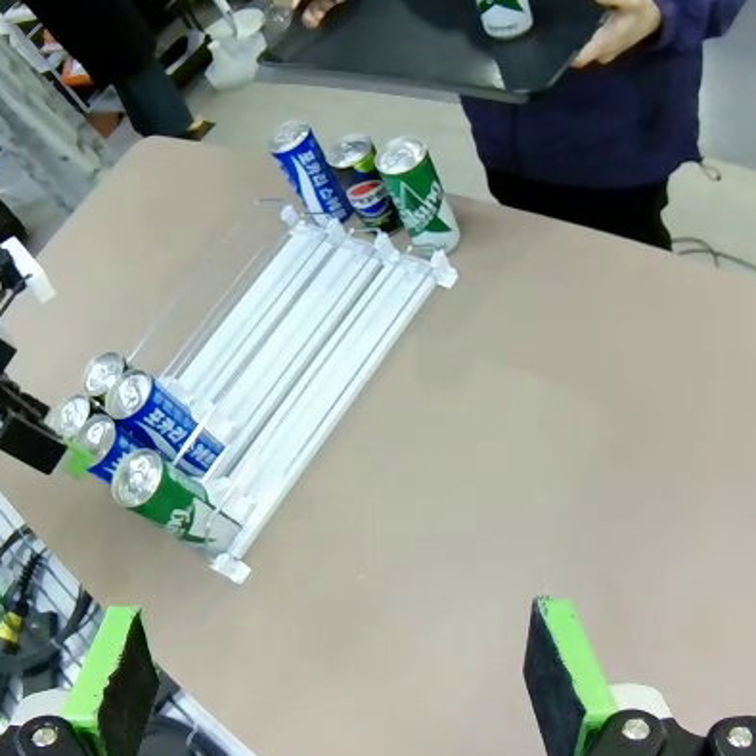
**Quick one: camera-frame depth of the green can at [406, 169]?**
634mm

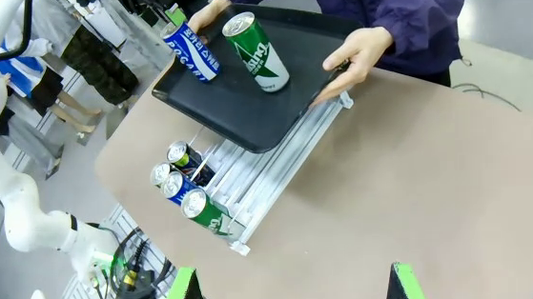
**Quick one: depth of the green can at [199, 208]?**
544mm

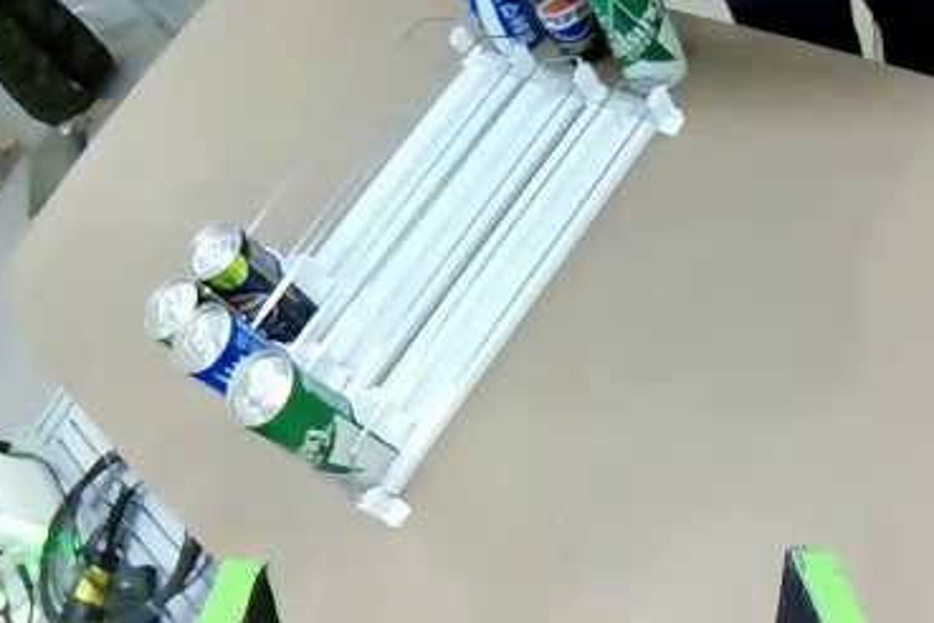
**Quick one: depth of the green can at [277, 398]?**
545mm

